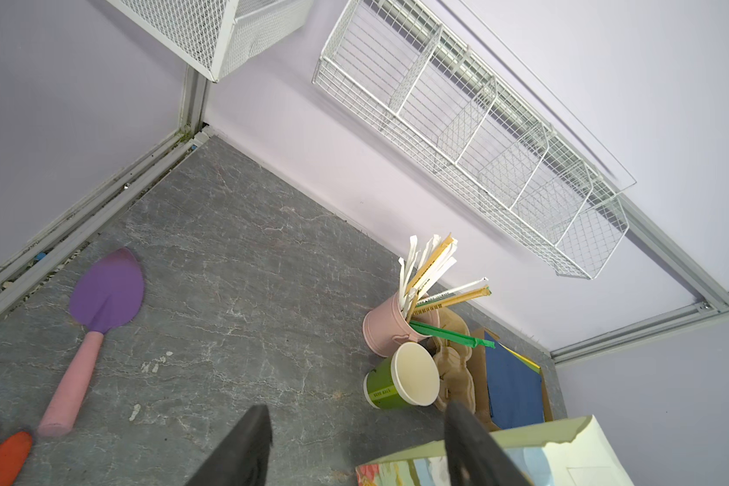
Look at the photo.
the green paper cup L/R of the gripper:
Right.
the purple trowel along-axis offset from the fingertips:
10.1 inches.
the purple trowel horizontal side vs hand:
Left.
